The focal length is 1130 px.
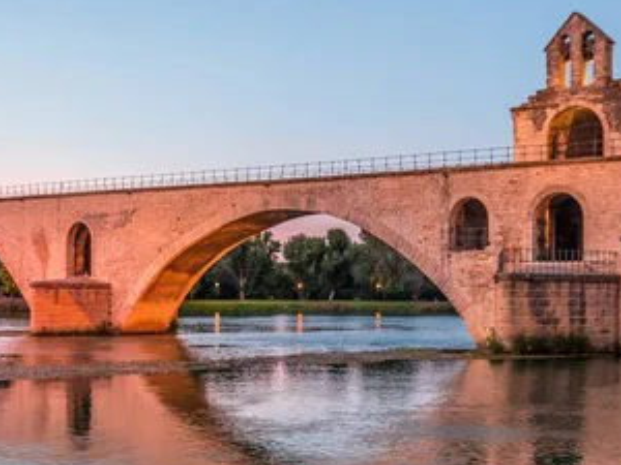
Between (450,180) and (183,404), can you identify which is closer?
(183,404)

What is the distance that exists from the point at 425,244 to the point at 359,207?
3.54 metres

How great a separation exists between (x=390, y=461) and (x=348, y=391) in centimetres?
968

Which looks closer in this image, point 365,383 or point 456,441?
point 456,441

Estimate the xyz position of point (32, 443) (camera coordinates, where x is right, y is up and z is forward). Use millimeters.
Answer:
(-3754, -2850, 15235)

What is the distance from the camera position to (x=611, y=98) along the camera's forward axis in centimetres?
3669

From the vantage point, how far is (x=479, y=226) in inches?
1656

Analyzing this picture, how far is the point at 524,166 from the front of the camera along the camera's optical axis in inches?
1399

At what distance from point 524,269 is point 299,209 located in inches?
451

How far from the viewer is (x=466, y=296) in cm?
3680

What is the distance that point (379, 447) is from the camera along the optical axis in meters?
14.9

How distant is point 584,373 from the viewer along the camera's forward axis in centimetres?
2679

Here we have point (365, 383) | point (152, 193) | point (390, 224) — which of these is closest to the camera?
point (365, 383)

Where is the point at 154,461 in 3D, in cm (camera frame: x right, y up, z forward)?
(-190, -280, 1369)

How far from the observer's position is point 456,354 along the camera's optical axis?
35.3 m

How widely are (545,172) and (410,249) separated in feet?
18.7

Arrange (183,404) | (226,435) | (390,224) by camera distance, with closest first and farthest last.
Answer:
(226,435)
(183,404)
(390,224)

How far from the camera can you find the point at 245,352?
36802mm

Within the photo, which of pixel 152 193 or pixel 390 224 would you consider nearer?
pixel 390 224

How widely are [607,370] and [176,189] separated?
2474 centimetres

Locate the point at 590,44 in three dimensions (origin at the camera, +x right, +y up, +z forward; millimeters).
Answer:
(9450, 6341, 37972)

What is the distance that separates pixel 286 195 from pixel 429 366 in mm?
14827

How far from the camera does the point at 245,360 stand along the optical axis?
107 ft
